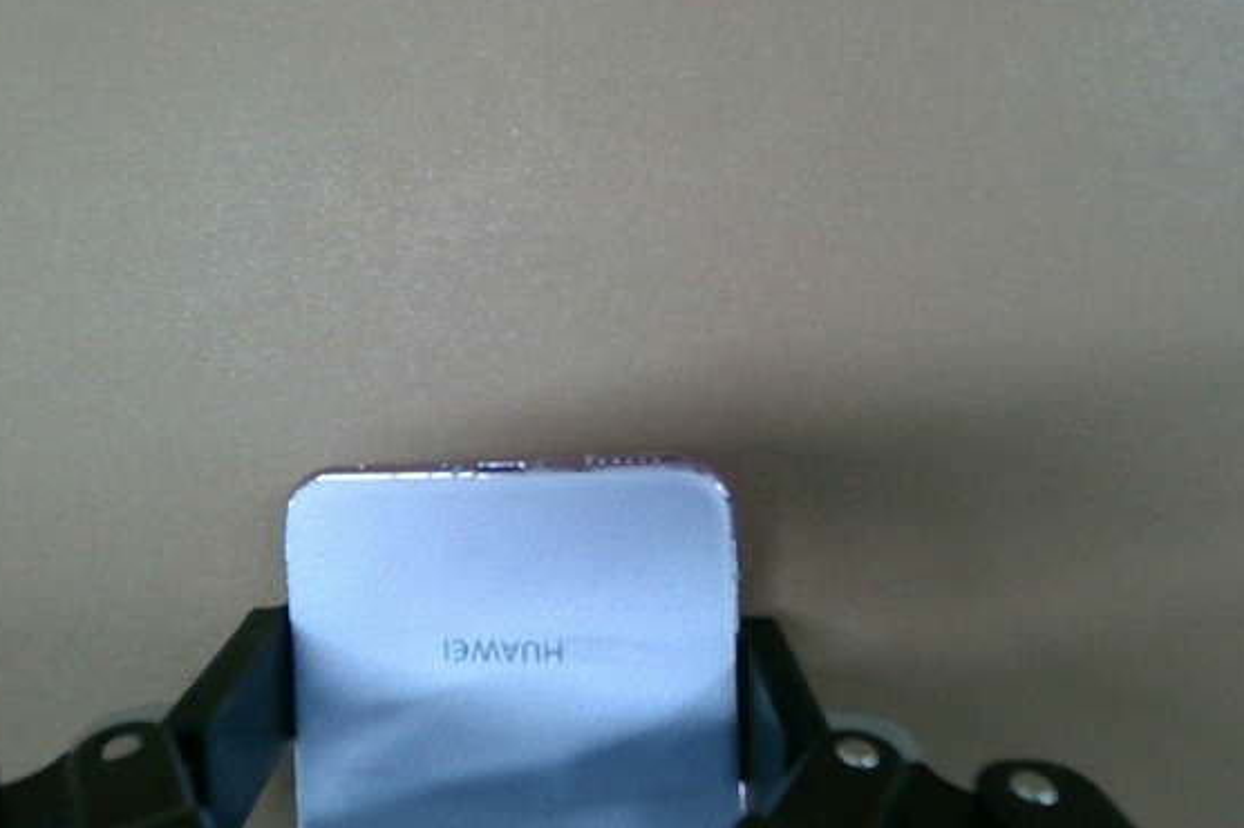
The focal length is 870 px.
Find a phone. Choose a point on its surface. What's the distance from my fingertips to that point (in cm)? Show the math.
Where the fingertips would meet: pixel (523, 647), depth ≈ 16.4 cm
Phone: pixel (517, 629), depth ≈ 13.8 cm
Forward = object depth − fingertip depth = 13.8 − 16.4 = -2.6 cm
Right of the fingertips ≈ 0.1 cm
Down from the fingertips ≈ -1.2 cm
Distance = √(forward² + right² + down²) = √((-2.6)² + 0.1² + (-1.2)²) = 2.9 cm
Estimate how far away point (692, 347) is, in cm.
15.6
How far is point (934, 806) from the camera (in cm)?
10.4
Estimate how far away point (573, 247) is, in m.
0.158
